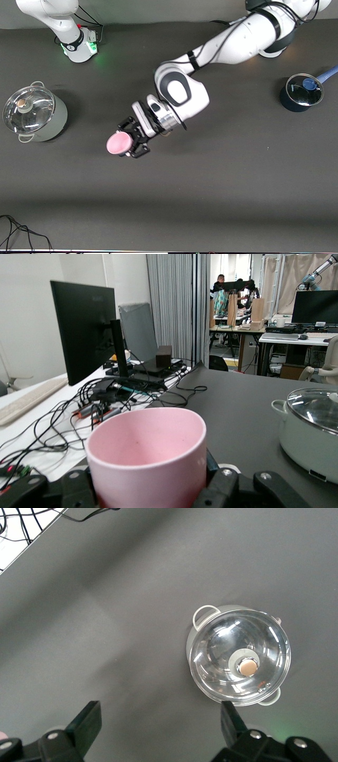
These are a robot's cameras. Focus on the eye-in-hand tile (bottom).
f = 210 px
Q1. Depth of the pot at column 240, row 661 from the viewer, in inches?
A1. 17.2 inches

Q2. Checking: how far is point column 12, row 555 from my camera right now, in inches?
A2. 23.0 inches

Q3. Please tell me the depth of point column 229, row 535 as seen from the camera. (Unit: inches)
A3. 22.1 inches

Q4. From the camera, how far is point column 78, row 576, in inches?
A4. 23.3 inches

